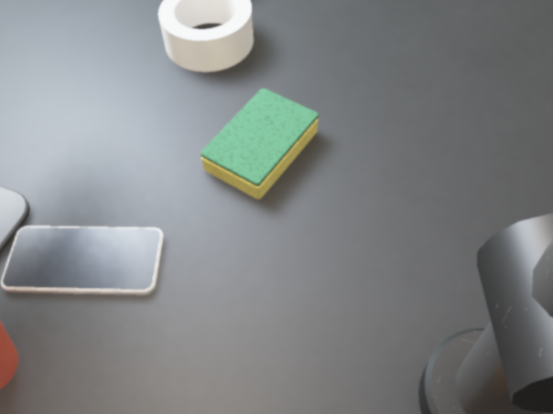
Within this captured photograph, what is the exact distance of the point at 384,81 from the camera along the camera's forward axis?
694mm

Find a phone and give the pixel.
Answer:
[84, 260]

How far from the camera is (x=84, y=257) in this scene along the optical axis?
0.56 meters

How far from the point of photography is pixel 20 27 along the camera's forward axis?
2.516 ft

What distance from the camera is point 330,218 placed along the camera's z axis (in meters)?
0.58

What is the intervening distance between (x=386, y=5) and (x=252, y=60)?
0.20 meters

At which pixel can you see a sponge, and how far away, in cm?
[259, 143], 60.6 cm

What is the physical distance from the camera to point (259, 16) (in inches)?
30.26

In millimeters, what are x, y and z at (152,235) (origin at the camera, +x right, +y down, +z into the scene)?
(-121, 27, 567)

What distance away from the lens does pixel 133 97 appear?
2.257 ft

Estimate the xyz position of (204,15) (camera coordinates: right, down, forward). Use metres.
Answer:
(-0.093, -0.248, 0.753)

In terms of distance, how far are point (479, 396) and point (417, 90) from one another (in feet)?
1.26

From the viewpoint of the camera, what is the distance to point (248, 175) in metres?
0.58

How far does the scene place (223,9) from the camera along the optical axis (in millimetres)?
742
